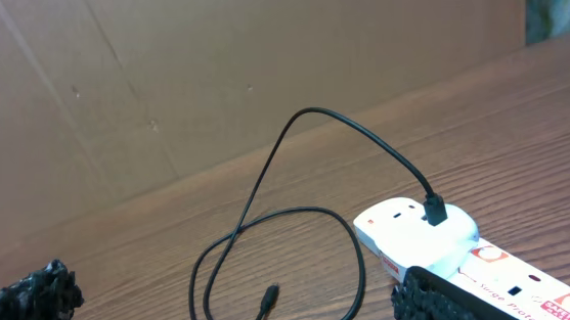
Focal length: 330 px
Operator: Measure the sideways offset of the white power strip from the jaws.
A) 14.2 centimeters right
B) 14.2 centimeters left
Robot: A
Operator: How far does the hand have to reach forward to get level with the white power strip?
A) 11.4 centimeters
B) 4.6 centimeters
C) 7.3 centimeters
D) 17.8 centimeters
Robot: A
